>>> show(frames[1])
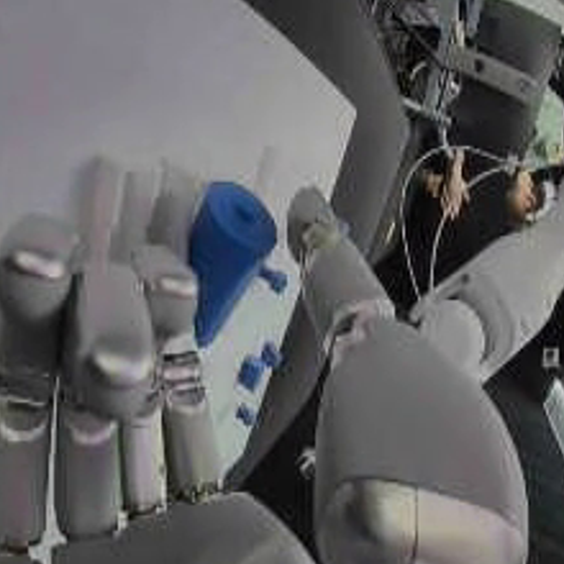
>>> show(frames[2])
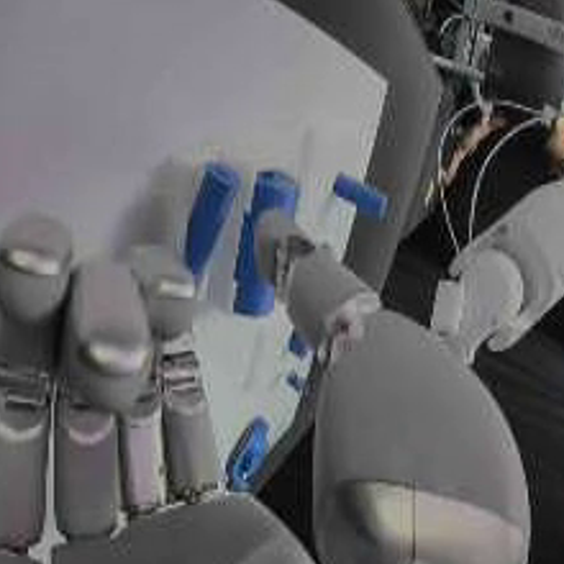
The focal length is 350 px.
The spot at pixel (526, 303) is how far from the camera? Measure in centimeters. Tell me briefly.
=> That's 37.4 cm.
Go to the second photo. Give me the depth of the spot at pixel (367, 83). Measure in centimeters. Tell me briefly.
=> Roughly 28.8 cm.
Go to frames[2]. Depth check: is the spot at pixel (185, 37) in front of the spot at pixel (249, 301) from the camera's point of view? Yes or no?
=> yes
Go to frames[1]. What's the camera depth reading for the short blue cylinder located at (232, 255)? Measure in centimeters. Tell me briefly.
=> Estimated at 14.1 cm.
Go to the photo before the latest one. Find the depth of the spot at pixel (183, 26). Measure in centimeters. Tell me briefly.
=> Depth: 11.8 cm.
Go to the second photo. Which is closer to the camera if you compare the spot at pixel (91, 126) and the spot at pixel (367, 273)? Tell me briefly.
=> The spot at pixel (91, 126) is closer.
